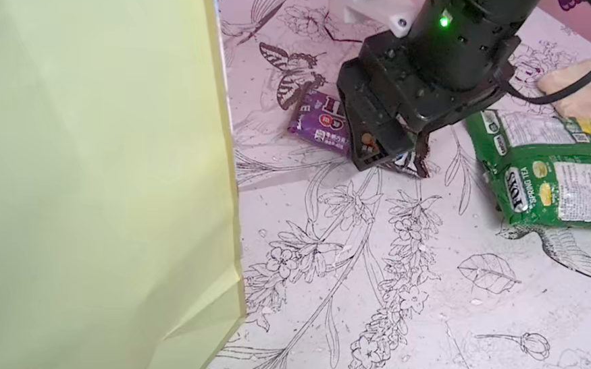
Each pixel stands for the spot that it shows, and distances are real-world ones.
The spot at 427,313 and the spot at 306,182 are 14 centimeters apart.
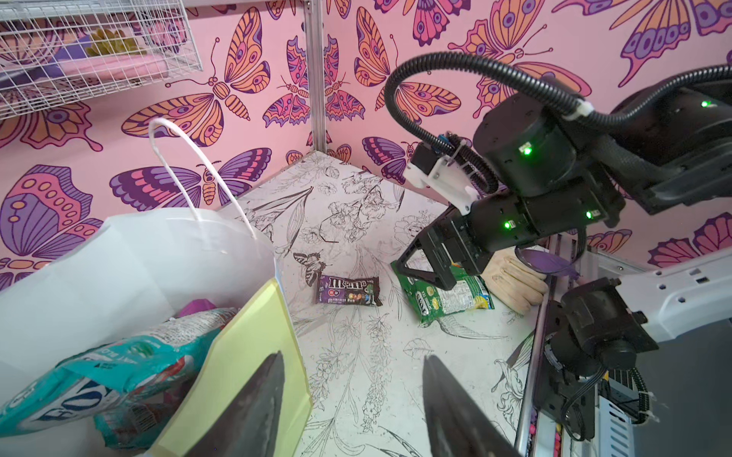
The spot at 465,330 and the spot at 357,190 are 43 centimeters apart.
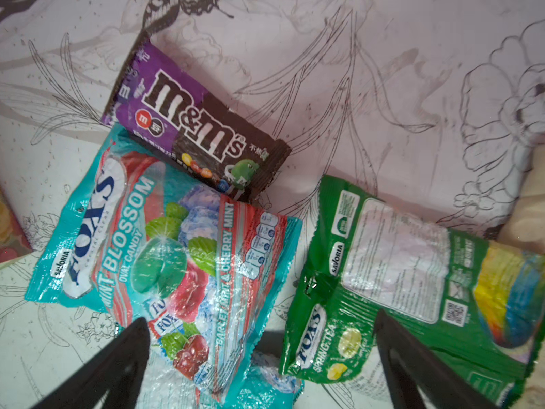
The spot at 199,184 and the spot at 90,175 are 9 centimeters apart.
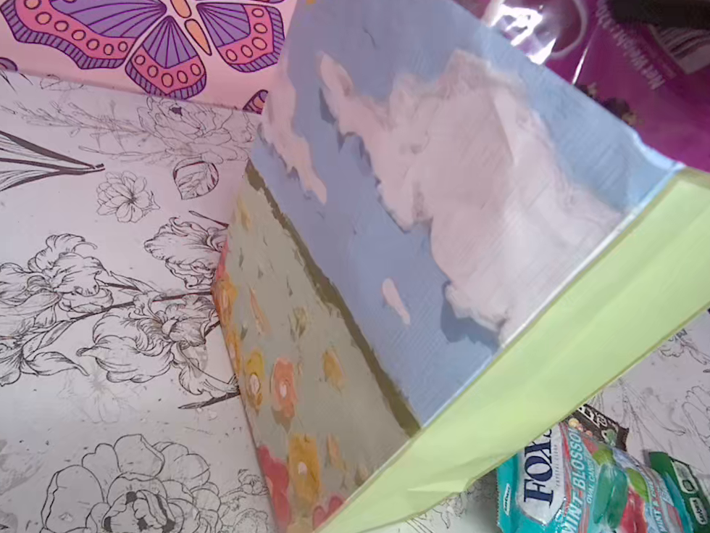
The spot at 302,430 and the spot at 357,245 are 11 centimeters apart.
